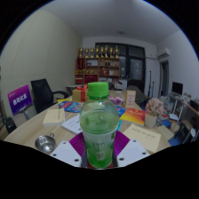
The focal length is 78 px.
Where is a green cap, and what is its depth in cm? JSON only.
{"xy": [98, 89], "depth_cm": 8.6}
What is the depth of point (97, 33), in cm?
265.6
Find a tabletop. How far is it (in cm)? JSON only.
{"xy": [53, 130], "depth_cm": 30.9}
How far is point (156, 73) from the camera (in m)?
2.78
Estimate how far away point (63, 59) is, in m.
2.01
